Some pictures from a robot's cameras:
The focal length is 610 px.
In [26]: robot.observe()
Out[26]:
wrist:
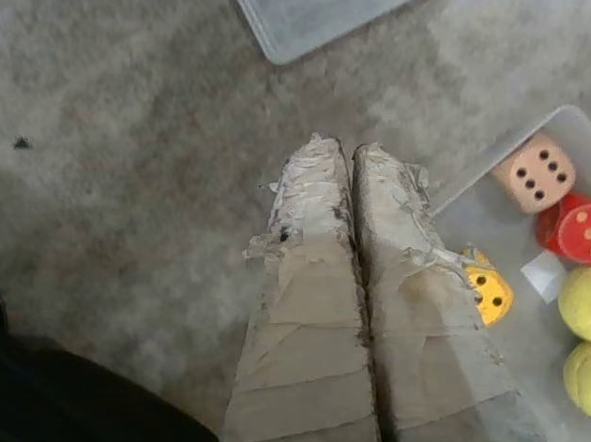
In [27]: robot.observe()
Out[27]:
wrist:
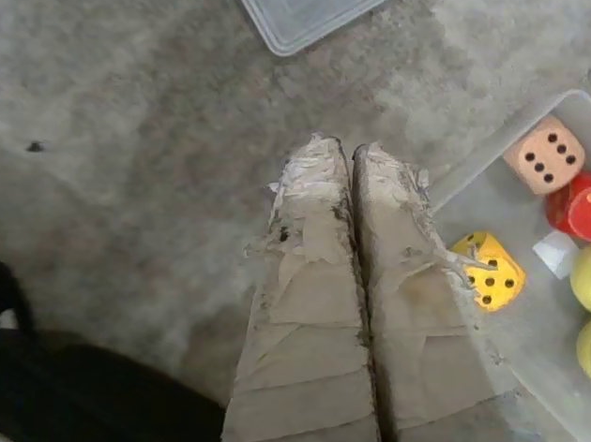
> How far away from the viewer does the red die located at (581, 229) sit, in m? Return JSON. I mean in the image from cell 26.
{"estimate_m": 0.452}
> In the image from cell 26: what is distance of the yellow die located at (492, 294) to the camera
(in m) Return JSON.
{"estimate_m": 0.464}
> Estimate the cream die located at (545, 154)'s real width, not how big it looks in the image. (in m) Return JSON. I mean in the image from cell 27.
{"estimate_m": 0.048}
